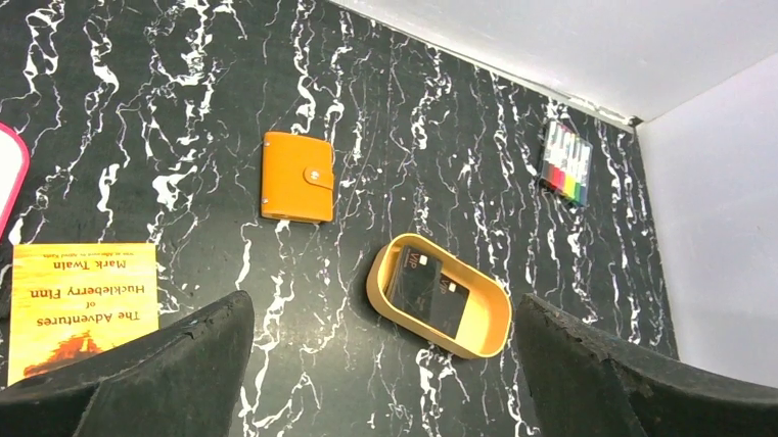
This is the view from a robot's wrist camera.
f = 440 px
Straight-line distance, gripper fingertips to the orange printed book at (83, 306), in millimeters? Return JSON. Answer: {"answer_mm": 349}
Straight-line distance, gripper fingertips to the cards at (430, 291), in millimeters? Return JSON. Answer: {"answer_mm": 392}
